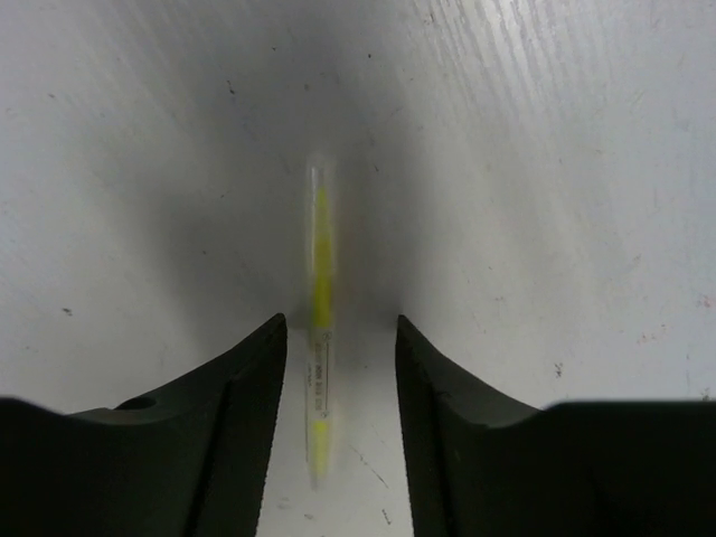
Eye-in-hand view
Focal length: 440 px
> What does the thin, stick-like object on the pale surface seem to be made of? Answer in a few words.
Plastic, partly see-through
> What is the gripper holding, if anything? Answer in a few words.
Nothing
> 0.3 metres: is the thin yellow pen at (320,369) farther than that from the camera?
no
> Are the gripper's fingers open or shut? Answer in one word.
Open
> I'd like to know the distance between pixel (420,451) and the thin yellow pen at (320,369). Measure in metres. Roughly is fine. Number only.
0.08
